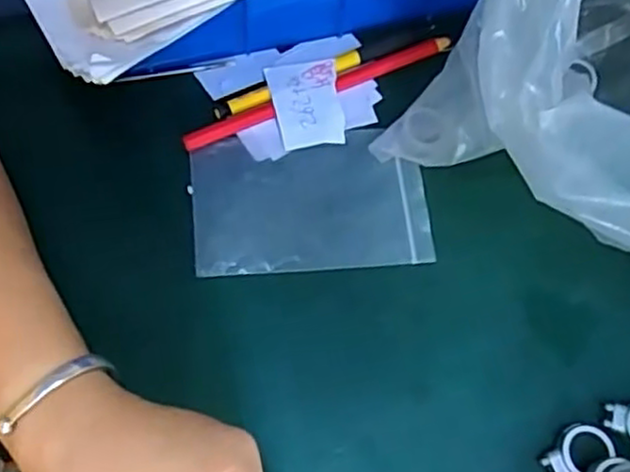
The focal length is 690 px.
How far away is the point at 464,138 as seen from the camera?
1.185 feet

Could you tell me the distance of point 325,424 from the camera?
334 mm

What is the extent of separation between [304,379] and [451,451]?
79 millimetres

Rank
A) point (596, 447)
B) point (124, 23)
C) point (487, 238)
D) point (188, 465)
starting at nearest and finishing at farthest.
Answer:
point (188, 465) → point (124, 23) → point (596, 447) → point (487, 238)

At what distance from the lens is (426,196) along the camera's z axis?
37.9 cm

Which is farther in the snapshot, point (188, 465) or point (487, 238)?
point (487, 238)

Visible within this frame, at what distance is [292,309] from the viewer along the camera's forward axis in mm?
351

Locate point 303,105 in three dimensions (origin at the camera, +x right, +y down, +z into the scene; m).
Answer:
(-0.006, -0.073, 0.387)

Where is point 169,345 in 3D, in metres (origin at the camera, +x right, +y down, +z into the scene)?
(-0.073, 0.055, 0.344)

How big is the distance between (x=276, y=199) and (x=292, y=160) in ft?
0.080

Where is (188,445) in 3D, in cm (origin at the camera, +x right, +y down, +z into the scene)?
(-4.3, 7.2, 23.5)

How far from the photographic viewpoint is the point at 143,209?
0.367 meters

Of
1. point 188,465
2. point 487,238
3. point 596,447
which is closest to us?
point 188,465

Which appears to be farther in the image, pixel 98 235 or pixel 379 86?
pixel 379 86

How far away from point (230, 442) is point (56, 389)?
0.064 metres

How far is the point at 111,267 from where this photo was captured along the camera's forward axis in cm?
35.5

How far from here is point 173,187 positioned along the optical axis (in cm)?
37.1

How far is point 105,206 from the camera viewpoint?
36.6 centimetres

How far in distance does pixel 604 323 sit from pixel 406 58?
18.3 cm

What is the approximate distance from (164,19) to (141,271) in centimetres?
13.2

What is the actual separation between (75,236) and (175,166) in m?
0.064

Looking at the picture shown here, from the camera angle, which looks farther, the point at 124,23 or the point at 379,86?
the point at 379,86

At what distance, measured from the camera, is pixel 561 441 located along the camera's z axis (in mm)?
332
